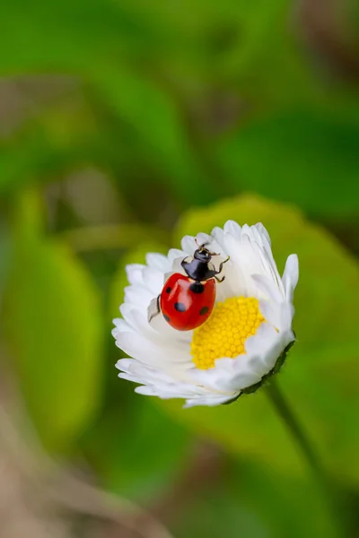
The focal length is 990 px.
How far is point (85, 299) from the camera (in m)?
0.124
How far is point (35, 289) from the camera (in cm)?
13.2
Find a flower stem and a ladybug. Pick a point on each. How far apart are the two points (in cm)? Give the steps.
Flower stem: pixel (307, 451), depth ≈ 9.0 cm
Ladybug: pixel (189, 292), depth ≈ 8.1 cm
Difference in the image plane ≈ 1.8 cm
Depth difference = 9.0 − 8.1 = 0.9 cm
Straight-line distance = √(difference in the image plane² + depth difference²) = √(1.8² + 0.9²) = 2.0 cm
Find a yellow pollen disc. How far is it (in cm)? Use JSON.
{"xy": [225, 331], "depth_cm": 8.3}
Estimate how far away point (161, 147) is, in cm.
12.9
